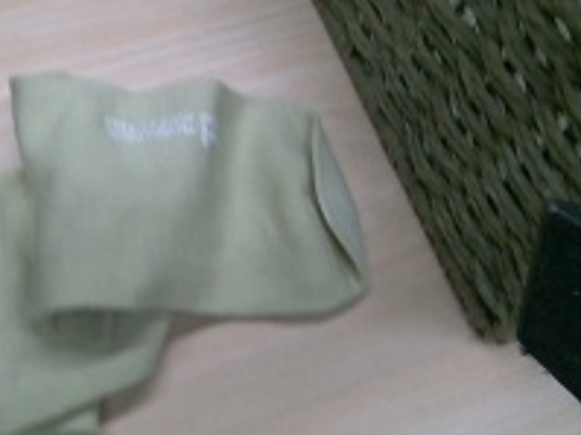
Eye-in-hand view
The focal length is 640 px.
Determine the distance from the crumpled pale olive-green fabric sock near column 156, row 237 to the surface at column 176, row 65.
0.07 m.
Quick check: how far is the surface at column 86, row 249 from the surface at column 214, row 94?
0.08 m.
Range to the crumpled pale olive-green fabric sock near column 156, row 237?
0.21 m.
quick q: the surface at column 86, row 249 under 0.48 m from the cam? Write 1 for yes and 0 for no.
1
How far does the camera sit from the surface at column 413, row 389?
0.21 m.
